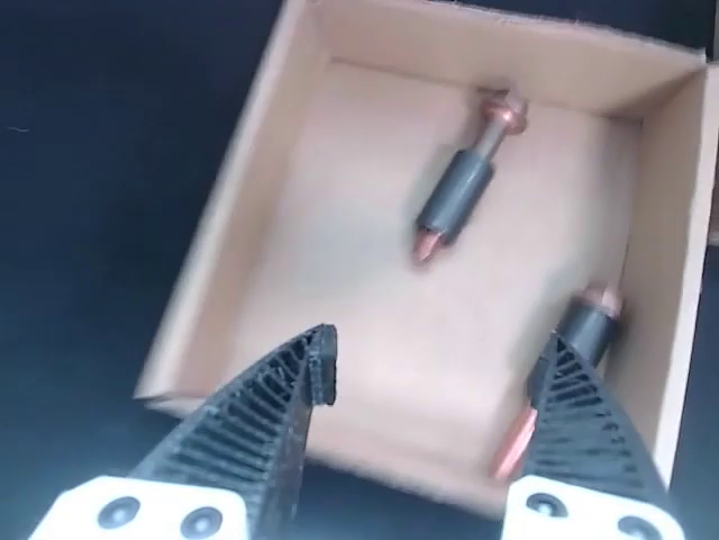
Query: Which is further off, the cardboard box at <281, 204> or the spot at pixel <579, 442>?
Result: the cardboard box at <281, 204>
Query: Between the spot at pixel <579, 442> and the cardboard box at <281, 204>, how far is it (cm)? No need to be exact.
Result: roughly 14 centimeters
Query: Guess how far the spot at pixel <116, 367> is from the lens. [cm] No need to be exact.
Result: roughly 20 centimeters
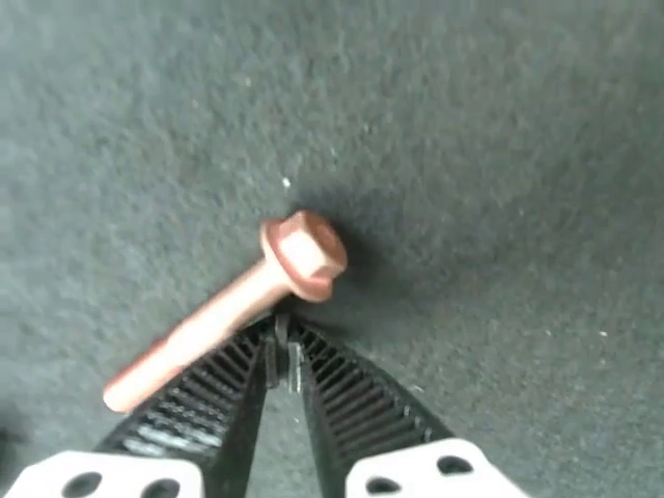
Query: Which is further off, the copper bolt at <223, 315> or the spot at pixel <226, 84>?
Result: the copper bolt at <223, 315>
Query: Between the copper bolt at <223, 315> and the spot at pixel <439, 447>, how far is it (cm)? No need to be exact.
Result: roughly 7 centimeters
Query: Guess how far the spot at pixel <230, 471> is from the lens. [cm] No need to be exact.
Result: roughly 9 centimeters
